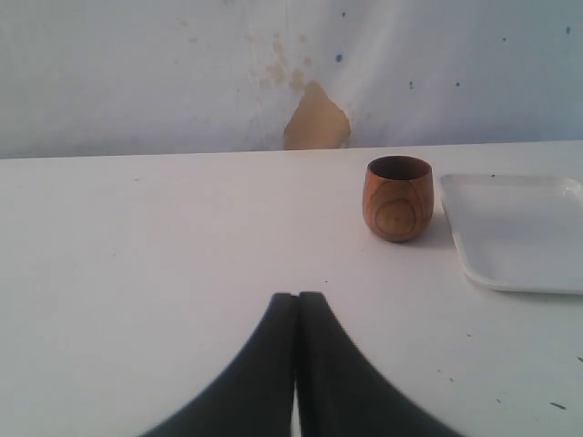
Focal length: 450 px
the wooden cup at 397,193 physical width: 0.071 m
